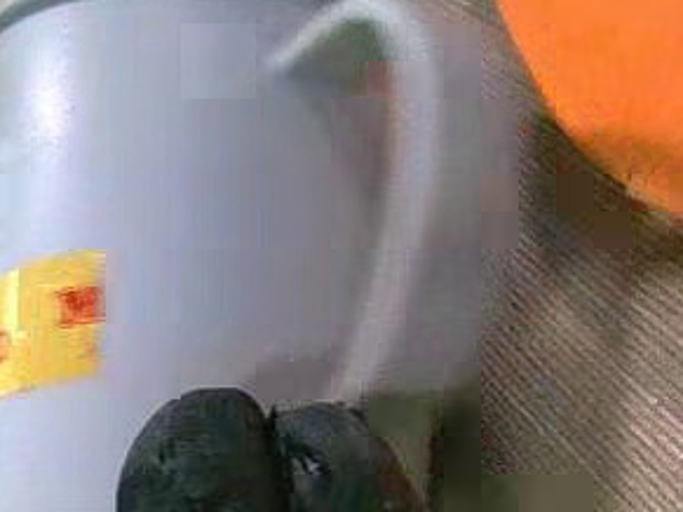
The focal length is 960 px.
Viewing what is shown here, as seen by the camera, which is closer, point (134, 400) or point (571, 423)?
point (134, 400)

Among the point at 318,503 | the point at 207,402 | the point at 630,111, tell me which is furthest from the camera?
the point at 630,111

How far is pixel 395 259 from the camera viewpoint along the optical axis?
119 mm

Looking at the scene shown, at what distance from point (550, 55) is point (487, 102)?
0.072ft

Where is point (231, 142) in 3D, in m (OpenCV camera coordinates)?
(-0.013, -0.014, 0.118)

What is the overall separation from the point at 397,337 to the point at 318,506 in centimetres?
4.9

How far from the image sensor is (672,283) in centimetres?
13.7

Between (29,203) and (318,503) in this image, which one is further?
(29,203)

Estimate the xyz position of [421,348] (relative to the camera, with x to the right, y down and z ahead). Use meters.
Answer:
(0.010, 0.012, 0.123)

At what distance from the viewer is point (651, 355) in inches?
5.38

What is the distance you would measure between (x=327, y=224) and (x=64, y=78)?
0.126ft

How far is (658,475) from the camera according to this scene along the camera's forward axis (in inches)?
5.23

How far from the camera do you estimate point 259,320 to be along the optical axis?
11.6 centimetres

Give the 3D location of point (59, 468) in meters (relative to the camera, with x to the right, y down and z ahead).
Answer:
(-0.034, 0.026, 0.112)

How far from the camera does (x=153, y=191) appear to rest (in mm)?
116

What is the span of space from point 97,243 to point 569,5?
0.07 metres

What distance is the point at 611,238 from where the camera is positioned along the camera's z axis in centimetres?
14.5

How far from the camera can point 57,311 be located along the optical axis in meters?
0.12

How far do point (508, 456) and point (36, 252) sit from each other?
7.8cm

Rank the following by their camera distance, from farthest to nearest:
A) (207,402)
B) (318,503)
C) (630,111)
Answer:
(630,111) > (207,402) > (318,503)

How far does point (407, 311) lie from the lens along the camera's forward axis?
0.12 meters

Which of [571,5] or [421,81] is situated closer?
[421,81]

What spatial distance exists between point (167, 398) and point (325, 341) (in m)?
0.02
